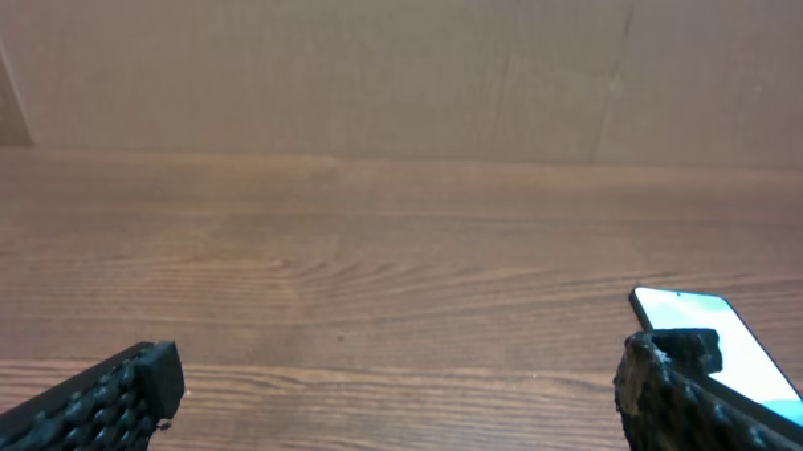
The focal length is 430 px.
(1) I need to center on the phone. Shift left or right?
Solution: Right
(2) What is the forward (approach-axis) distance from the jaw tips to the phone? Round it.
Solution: About 0.21 m
